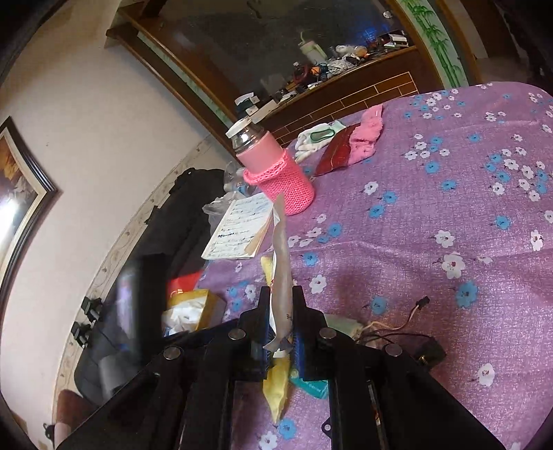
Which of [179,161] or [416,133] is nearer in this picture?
[416,133]

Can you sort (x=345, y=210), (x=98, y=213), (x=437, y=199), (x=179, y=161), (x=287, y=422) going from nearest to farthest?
(x=287, y=422) → (x=437, y=199) → (x=345, y=210) → (x=98, y=213) → (x=179, y=161)

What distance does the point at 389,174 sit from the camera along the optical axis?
0.33 m

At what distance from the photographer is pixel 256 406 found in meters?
0.18

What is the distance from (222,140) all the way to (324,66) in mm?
919

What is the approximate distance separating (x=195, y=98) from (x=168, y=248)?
3.665 feet

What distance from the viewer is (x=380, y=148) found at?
0.39m

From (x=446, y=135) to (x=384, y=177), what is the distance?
174 mm

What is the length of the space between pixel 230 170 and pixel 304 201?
1100 mm

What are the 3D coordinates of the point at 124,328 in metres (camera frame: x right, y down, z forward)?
(-0.090, 0.059, 0.092)

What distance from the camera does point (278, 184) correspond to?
36.9 cm

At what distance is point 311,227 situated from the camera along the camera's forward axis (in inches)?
14.43

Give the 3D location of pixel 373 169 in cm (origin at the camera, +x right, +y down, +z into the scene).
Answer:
(18.1, -10.6, 36.8)

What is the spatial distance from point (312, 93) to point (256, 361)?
1161 mm

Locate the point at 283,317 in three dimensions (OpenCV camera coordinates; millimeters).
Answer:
(3, 41, 89)

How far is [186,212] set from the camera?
1308 millimetres

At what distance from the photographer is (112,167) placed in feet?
3.89

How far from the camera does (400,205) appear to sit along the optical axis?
0.27 metres

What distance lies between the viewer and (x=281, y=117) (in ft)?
3.76

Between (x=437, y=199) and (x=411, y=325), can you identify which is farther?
(x=437, y=199)

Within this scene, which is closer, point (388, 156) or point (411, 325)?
point (411, 325)

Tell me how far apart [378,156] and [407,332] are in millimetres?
343

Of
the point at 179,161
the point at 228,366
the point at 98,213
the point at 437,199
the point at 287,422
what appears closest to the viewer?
the point at 228,366
